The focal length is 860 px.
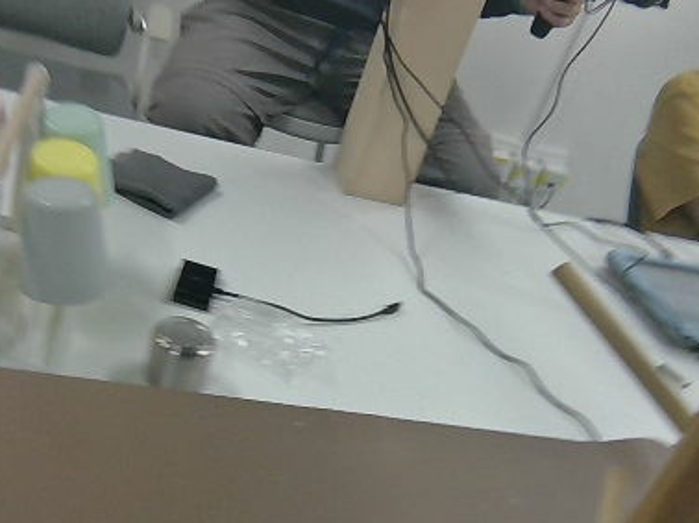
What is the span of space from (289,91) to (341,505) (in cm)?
109.1

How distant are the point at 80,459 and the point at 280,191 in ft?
2.30

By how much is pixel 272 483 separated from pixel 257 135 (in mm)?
984

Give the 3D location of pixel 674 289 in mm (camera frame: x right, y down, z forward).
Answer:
(461, 41, 1254)

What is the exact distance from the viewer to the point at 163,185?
104.3cm

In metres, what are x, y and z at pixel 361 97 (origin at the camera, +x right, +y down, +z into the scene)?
(0.016, -0.232, 1.240)

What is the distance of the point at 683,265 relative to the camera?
4.431ft

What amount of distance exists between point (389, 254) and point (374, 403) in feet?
1.08

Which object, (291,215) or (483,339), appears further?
(291,215)

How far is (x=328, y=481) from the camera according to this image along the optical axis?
0.57m

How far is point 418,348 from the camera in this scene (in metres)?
0.95

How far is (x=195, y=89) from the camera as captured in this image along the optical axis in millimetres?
1406

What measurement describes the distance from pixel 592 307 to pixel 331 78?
4.158 ft

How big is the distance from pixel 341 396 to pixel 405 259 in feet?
1.10

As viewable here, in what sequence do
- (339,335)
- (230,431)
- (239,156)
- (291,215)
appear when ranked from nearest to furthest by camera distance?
(230,431) → (339,335) → (291,215) → (239,156)

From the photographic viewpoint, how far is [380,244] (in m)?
1.14

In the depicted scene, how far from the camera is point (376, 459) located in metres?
0.60

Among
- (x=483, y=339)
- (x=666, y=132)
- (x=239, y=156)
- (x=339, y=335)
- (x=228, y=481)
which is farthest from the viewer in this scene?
(x=666, y=132)

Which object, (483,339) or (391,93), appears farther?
(391,93)

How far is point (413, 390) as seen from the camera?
0.87 m

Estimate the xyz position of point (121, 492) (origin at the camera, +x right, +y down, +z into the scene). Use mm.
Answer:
(-137, 139, 502)

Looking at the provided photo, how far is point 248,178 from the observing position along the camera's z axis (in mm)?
1182

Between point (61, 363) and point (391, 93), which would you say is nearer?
point (61, 363)
